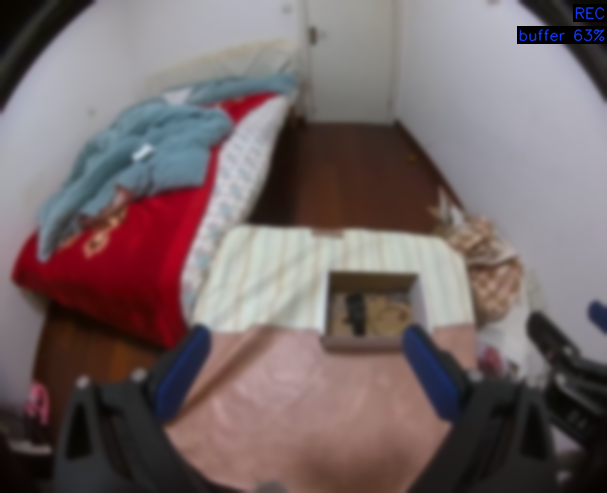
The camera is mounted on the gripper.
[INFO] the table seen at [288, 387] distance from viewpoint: 349 millimetres
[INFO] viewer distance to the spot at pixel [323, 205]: 1289 millimetres
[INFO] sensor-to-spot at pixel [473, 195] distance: 1008 millimetres
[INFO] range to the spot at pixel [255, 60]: 1452 millimetres
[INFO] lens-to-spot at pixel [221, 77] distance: 1557 millimetres
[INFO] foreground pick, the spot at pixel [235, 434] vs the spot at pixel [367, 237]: the spot at pixel [235, 434]
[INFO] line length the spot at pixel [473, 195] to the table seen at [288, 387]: 1289 millimetres
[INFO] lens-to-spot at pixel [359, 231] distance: 549 millimetres
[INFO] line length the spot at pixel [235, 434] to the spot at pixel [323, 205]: 1175 millimetres
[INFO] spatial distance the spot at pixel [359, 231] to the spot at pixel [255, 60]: 1963 millimetres
